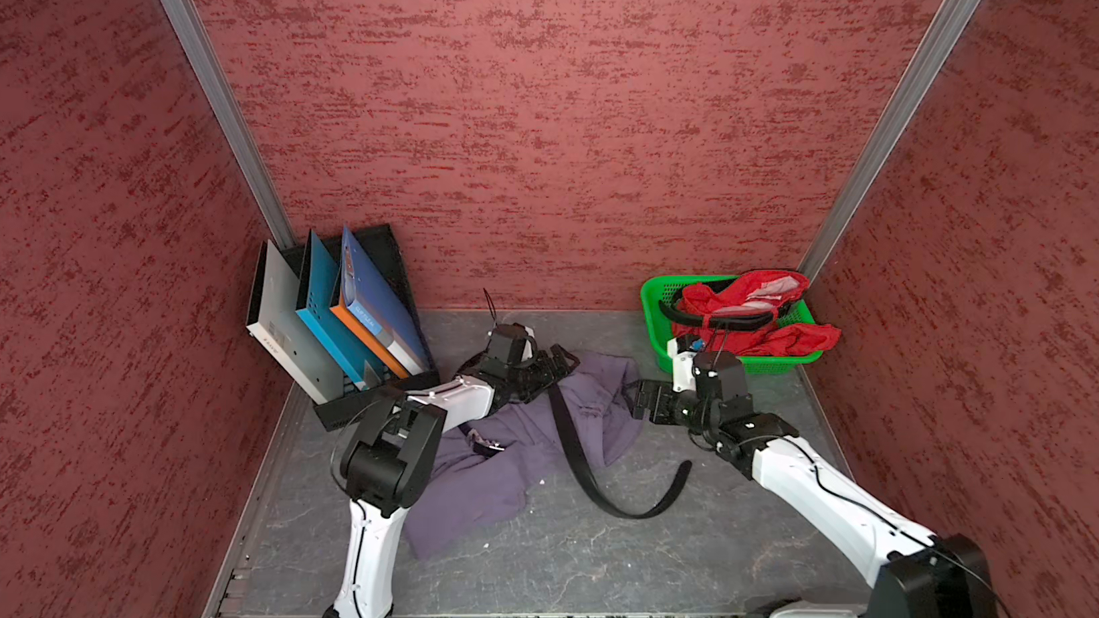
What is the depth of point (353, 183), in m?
0.99
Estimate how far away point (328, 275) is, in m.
0.89
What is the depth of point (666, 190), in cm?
100.3
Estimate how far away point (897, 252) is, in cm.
89.0
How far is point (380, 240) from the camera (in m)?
1.03
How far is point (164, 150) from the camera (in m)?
0.74
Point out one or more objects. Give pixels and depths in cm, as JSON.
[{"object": "grey white book", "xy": [274, 322], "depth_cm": 83.5}]
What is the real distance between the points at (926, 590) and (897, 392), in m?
0.60
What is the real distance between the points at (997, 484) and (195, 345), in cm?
125.8
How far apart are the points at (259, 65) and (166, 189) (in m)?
0.27
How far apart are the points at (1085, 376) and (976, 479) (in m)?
0.21
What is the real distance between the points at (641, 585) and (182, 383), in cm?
82.9
